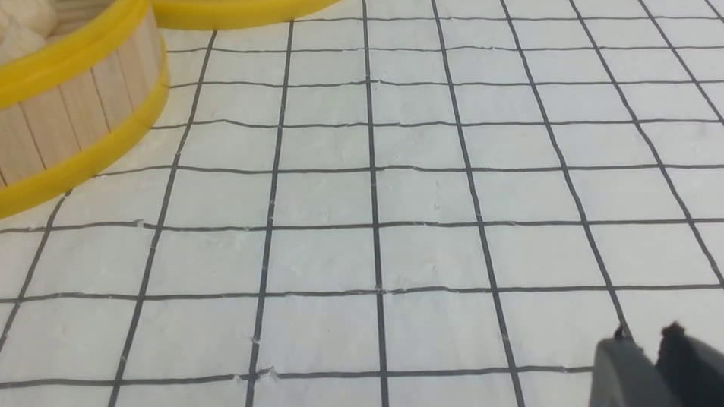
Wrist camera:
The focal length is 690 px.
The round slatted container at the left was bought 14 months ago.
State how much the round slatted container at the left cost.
I can't tell what the container cost from the photo.
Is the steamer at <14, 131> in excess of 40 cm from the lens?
no
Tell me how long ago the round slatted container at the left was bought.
It was bought 14 months ago.
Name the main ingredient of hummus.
Chickpeas
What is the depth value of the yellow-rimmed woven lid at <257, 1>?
43.8 cm
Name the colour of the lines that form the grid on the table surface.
Black
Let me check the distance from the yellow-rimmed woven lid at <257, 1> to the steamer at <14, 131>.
18.9 cm
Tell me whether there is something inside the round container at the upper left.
Yes, there is something pale inside the round container.
